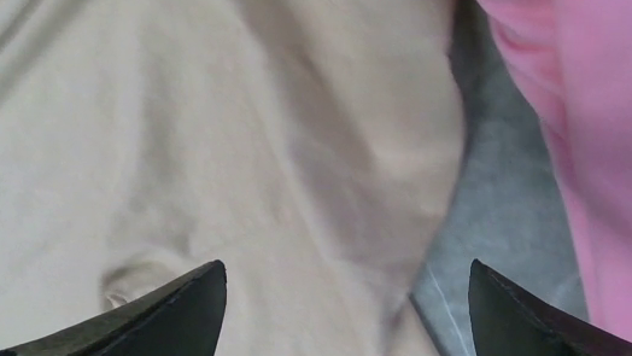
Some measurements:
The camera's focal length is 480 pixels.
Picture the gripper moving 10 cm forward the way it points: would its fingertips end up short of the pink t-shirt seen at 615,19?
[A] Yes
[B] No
B
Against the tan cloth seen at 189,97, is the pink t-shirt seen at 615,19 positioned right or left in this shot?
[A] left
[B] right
B
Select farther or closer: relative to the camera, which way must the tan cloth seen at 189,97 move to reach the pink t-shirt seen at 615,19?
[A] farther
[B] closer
B
